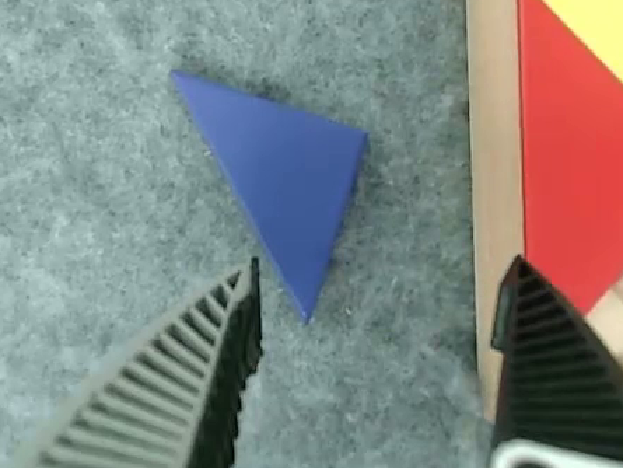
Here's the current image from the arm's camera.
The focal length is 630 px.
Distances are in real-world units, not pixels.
I'm wondering how far the point at (602, 23) is from the point at (46, 464).
=> 0.149 m
The point at (46, 464): less than 0.05 m from camera? Write 1 for yes and 0 for no.
=> 0
Let me know the depth of the point at (549, 339).
=> 0.097 m
how far between the point at (326, 308) and the point at (473, 254)
=> 0.041 m
What is the depth value of the point at (326, 308)?
=> 0.160 m
what is distance of the point at (69, 7) to the camera
=> 0.149 m
Compute the depth of the point at (284, 157) in camera coordinates.
=> 0.146 m
